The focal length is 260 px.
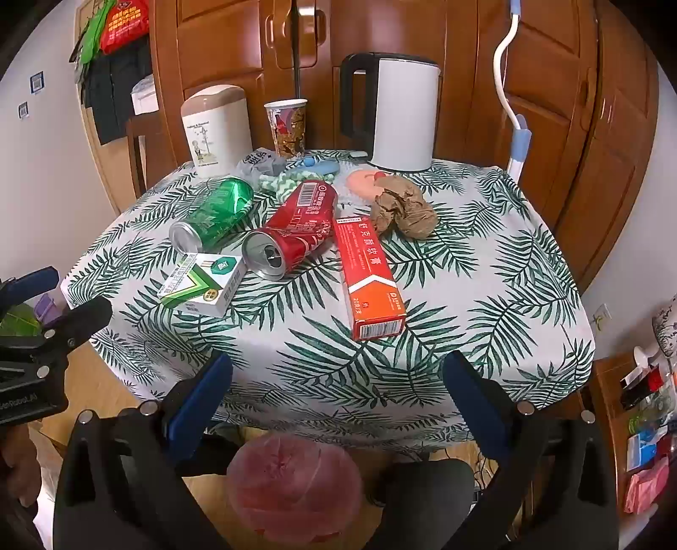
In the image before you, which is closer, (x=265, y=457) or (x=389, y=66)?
(x=389, y=66)

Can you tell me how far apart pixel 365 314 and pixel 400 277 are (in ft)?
0.283

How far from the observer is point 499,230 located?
31.8cm

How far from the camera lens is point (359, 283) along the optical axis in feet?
0.707

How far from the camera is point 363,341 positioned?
211 mm

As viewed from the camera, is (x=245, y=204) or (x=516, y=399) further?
(x=245, y=204)

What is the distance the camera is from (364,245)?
9.85 inches

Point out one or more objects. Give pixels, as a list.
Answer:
- red-lined bin [292,487]

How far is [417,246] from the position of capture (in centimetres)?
29.6

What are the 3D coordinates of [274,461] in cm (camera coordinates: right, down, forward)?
(-17.5, 52.7, 61.3)

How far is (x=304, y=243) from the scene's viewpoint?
25.1 cm

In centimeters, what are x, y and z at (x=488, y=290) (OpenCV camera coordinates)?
(16.4, 1.1, 24.4)

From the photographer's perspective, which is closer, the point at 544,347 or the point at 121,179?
the point at 544,347

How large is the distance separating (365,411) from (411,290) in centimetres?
16.4

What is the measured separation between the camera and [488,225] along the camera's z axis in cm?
32.7

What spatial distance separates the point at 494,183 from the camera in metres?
0.394

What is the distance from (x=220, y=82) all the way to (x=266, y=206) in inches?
16.05

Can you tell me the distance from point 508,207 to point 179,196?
1.972 feet
